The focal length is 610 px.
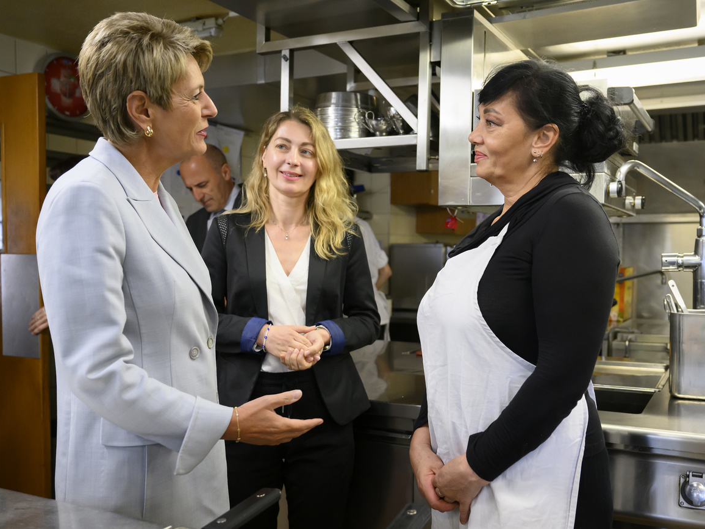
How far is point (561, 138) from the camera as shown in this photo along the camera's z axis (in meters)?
1.27

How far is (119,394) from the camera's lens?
96 cm

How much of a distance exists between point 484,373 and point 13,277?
8.11 ft

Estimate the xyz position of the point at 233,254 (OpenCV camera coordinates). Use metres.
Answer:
(-0.35, -0.03, 1.80)

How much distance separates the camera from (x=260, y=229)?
6.02 feet

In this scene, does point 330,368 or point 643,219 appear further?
point 643,219

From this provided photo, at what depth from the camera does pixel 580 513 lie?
122cm

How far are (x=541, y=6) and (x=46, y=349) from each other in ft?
8.33

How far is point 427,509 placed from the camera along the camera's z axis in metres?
0.88

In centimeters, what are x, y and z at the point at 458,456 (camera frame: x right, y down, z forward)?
(22, 40, 127)

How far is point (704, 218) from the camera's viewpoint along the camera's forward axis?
6.37ft

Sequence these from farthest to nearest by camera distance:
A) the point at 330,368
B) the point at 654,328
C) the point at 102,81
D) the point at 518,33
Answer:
the point at 654,328 > the point at 518,33 > the point at 330,368 > the point at 102,81

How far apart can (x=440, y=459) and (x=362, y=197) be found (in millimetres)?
4996

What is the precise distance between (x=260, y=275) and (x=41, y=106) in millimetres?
1715

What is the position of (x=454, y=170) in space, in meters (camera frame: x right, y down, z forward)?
(0.35, -0.32, 2.11)

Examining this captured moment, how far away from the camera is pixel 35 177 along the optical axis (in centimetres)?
276

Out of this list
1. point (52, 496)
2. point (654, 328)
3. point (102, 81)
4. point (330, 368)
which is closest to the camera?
point (102, 81)

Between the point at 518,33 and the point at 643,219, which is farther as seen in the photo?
the point at 643,219

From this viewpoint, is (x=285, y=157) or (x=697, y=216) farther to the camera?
(x=697, y=216)

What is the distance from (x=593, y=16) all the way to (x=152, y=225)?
5.52 feet

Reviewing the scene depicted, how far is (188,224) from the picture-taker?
3361mm

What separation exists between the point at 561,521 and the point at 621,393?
3.09 feet

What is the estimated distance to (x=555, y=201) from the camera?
1164mm
